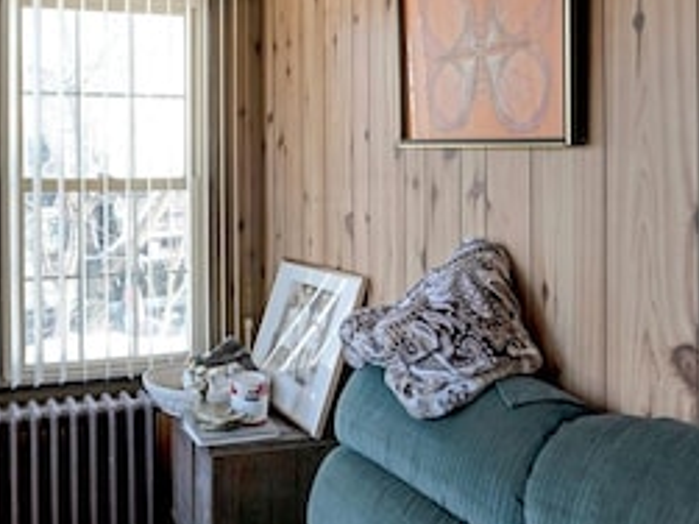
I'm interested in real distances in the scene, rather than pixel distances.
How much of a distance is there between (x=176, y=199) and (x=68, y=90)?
22.5 inches

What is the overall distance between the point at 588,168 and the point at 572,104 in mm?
131

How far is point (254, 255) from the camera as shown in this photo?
346 cm

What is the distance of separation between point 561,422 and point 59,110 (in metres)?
2.18

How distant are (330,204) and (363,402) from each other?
987 mm

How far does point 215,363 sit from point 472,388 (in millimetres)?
1337

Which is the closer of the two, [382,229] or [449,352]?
[449,352]

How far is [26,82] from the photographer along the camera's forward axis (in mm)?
2974

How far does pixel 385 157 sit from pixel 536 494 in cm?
122

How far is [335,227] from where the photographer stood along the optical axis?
2836 mm

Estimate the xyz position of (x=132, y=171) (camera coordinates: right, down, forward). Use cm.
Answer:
(-82, -34, 316)

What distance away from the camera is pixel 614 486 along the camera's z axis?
137 centimetres

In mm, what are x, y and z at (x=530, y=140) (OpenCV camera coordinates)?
(376, -261, 1847)

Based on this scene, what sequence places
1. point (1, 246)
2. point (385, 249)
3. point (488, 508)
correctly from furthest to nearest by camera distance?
point (1, 246), point (385, 249), point (488, 508)

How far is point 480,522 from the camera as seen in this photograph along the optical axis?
1626 mm

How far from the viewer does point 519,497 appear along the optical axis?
155 centimetres

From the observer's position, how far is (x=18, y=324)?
3.05 meters

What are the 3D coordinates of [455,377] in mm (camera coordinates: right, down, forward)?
(206, 226, 1794)

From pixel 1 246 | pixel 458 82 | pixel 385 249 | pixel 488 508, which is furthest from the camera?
pixel 1 246

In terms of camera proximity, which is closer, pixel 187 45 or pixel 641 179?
pixel 641 179

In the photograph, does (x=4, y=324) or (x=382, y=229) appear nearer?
(x=382, y=229)

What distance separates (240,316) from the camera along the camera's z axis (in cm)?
340

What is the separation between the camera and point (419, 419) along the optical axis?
6.03 feet
